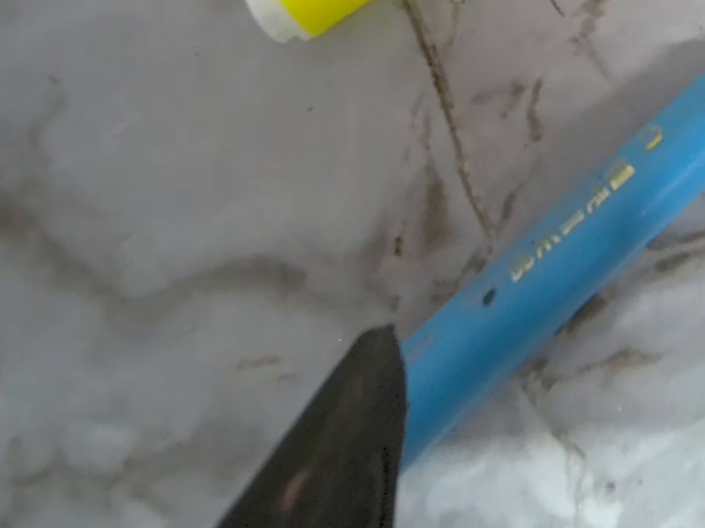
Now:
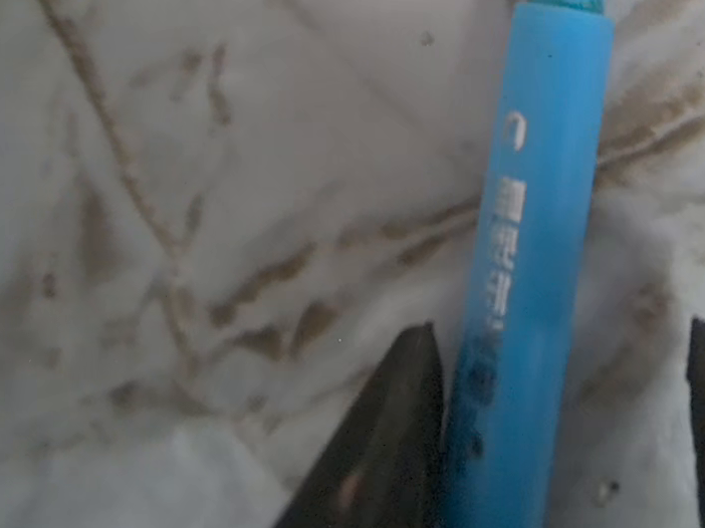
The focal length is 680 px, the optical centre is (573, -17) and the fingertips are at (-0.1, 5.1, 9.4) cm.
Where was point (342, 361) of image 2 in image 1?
[607, 342]
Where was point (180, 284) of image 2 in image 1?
[492, 260]
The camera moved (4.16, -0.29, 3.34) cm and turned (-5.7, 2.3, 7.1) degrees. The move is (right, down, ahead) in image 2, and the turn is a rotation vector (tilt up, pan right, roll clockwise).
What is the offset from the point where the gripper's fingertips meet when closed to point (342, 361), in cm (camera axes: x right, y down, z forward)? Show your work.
Match in image 1: (607, 342)
Lens distortion: small
Without the rotation = (607, 342) rotated by (5.7, -2.3, -7.1) degrees = (617, 254)
Parallax in x = 617 - 342 = 275 px
Pixels from centre = 617 - 573 = 44 px
Depth = (focal length * move right - pixels from centre * move ahead) / parallax = (680 * 4.16 - 44 * 3.34) / 275 = (2828.8 - 146.96) / 275 = 2681.84 / 275 = 9.8 cm
Right of the camera: about -3.3 cm
Down from the camera: about 5.1 cm
From the fingertips = (right, down, depth) - fingertips = (-3.3, 5.1, 9.8) - (-0.1, 5.1, 9.4) = (-3.2, 0.0, 0.4) cm
Between the fingers? maybe
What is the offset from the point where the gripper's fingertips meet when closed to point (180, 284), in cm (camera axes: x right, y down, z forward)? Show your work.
Match in image 1: (492, 260)
Lens distortion: small
Without the rotation = (492, 260) rotated by (5.7, -2.3, -7.1) degrees = (497, 194)
Parallax in x = 497 - 180 = 317 px
Pixels from centre = 497 - 573 = -76 px
Depth = (focal length * move right - pixels from centre * move ahead) / parallax = (680 * 4.16 - (-76) * 3.34) / 317 = (2828.8 - (-253.84)) / 317 = 3082.64 / 317 = 9.7 cm
Right of the camera: about -5.6 cm
Down from the camera: about 4.0 cm
From the fingertips = (right, down, depth) - fingertips = (-5.6, 4.0, 9.7) - (-0.1, 5.1, 9.4) = (-5.5, -1.1, 0.3) cm
Between the fingers? no
